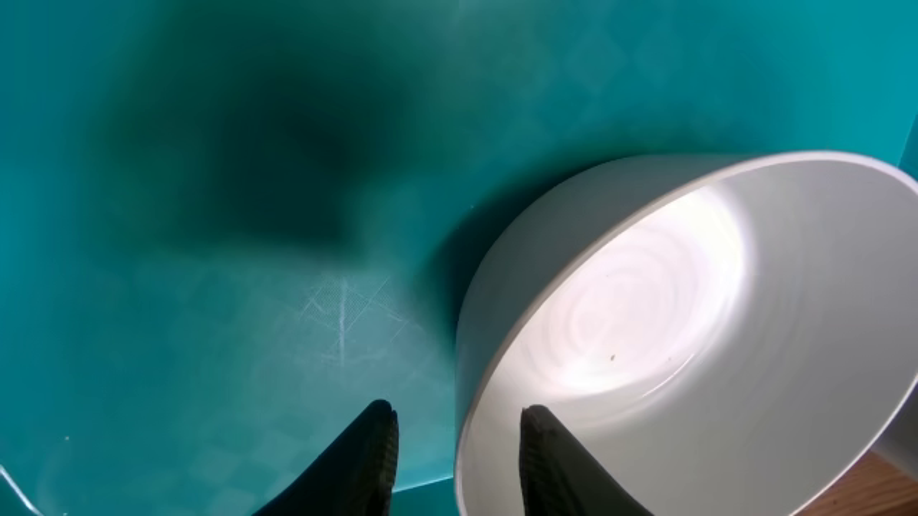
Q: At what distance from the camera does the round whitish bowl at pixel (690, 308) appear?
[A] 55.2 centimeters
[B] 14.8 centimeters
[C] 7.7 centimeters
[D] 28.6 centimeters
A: [B] 14.8 centimeters
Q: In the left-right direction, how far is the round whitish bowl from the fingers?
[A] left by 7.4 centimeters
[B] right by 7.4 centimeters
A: [B] right by 7.4 centimeters
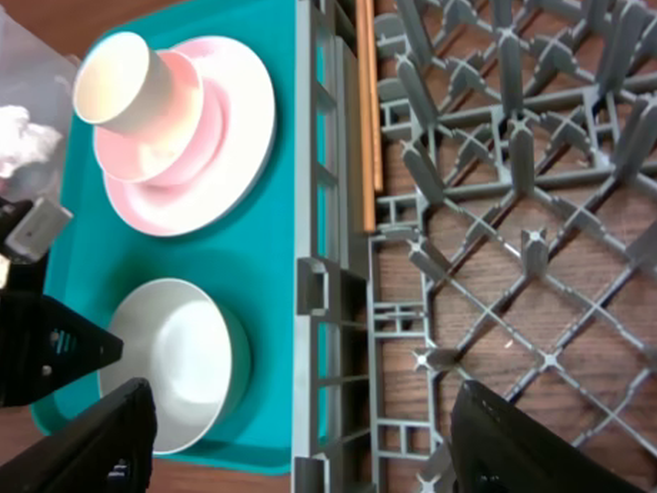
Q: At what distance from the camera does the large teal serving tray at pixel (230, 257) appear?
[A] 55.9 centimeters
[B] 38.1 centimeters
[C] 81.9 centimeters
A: [B] 38.1 centimeters
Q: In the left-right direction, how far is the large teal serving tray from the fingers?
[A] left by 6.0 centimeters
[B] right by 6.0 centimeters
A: [A] left by 6.0 centimeters
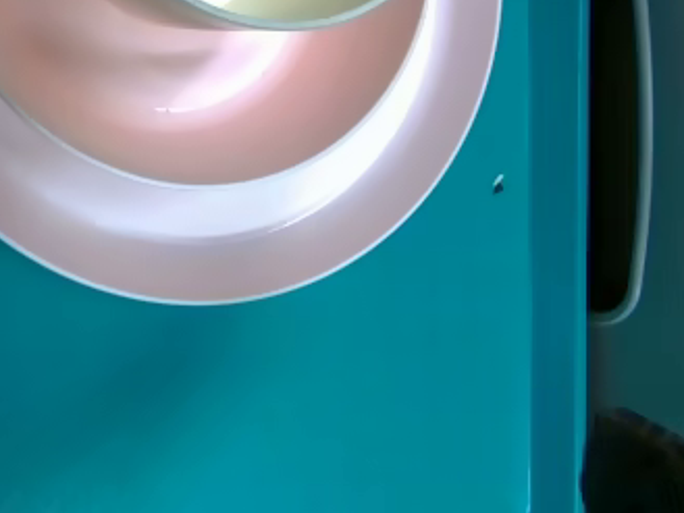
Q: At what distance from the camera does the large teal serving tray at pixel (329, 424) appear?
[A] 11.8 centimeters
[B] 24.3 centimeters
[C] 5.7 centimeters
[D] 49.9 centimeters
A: [B] 24.3 centimeters
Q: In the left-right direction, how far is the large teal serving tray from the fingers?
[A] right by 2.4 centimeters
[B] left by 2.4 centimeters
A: [A] right by 2.4 centimeters
